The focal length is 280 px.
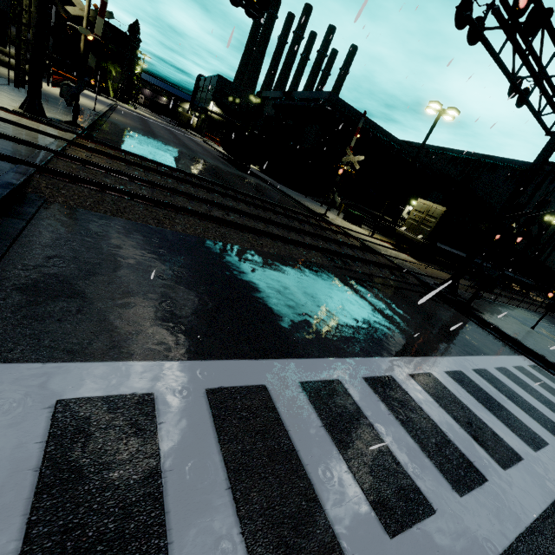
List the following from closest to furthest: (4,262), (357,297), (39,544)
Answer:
(39,544) < (4,262) < (357,297)

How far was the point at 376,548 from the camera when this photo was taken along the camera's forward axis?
251cm

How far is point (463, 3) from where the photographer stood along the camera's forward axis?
26.0 feet

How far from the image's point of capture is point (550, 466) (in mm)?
4723

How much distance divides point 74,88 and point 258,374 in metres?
15.7

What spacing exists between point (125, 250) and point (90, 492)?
4.27 meters

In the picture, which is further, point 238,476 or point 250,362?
point 250,362

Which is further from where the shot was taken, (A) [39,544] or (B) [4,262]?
(B) [4,262]

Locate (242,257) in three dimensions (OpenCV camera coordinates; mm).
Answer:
(-964, -559, 7613)

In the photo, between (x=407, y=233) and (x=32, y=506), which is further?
(x=407, y=233)

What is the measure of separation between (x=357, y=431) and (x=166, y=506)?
96.6 inches

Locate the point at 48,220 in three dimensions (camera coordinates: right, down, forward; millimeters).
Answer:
(-4317, -1069, 5223)

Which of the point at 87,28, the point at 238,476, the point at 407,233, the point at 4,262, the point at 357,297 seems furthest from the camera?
the point at 407,233

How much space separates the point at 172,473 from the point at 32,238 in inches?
174

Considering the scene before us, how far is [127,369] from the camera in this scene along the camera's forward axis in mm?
3100

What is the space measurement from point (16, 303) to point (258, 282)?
4.23 meters

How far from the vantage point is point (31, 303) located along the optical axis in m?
3.37

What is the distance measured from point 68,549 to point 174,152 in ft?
80.2

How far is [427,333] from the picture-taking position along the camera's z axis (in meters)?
8.15

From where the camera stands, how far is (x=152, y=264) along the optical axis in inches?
209

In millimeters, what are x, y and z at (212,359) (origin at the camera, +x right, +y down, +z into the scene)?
(-876, 1111, 3764)

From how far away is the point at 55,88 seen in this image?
27.0 m

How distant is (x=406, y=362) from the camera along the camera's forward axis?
5992 millimetres
